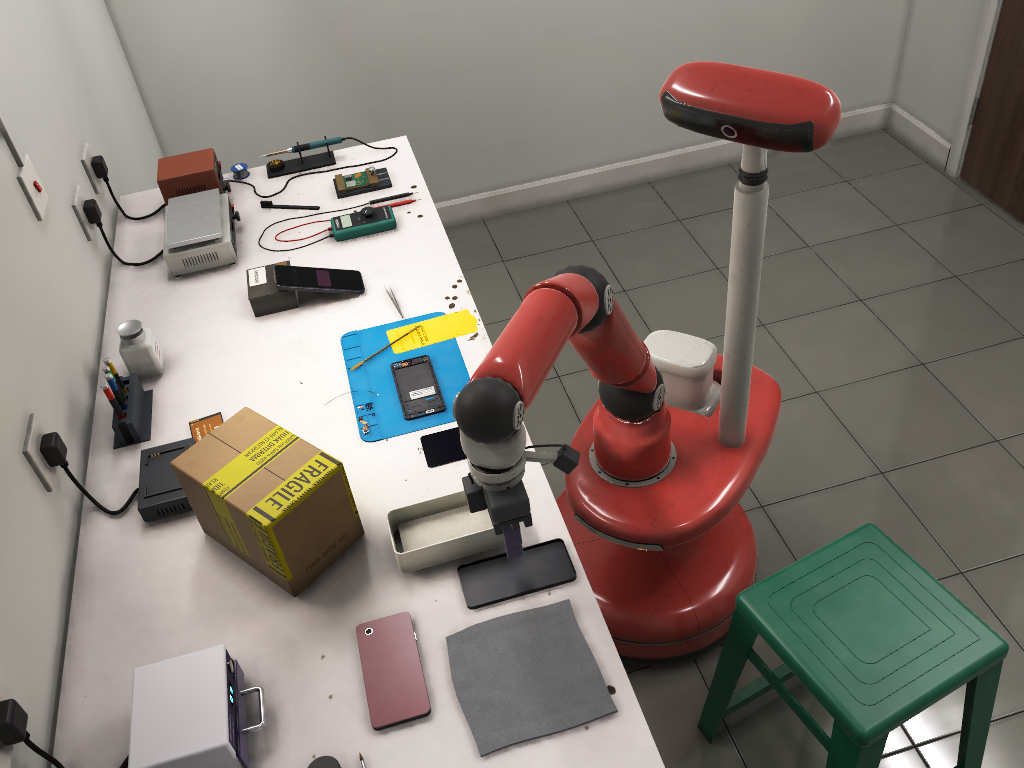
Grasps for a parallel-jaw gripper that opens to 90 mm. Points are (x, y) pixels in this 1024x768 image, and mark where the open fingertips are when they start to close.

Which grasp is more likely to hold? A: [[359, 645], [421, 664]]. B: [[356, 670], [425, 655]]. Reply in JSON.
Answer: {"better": "B", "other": "too_narrow"}

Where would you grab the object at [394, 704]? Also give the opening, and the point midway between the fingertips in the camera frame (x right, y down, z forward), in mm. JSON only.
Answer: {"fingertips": [[356, 678], [427, 658]], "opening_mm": 90, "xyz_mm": [-149, 354, 1154]}

